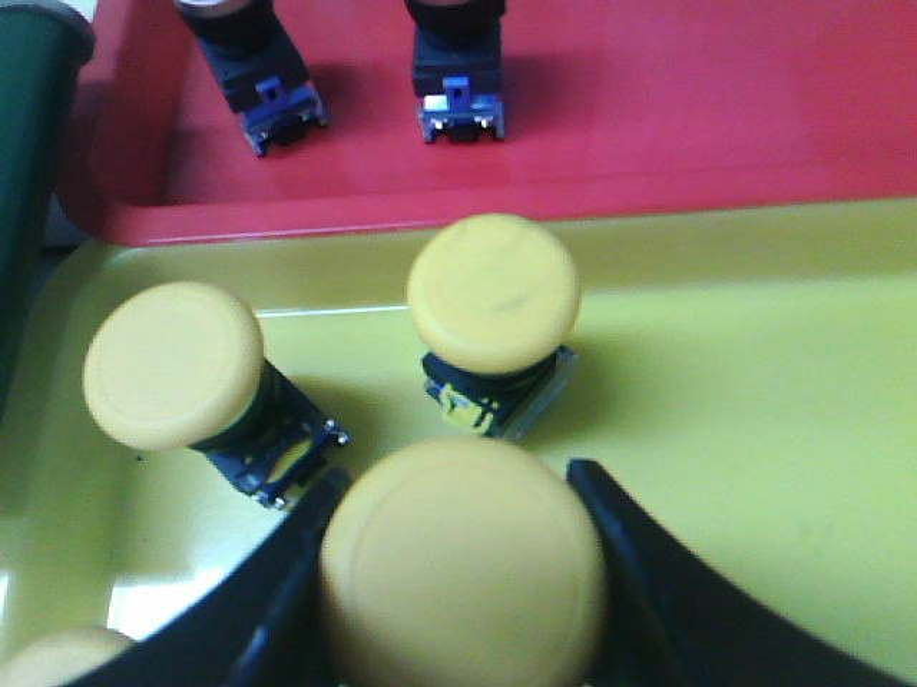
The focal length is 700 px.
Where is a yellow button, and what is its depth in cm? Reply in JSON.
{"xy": [492, 285], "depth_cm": 15.3}
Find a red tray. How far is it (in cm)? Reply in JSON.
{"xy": [651, 106], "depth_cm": 25.9}
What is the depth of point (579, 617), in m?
0.082
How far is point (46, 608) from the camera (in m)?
0.189
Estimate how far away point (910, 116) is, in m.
0.249
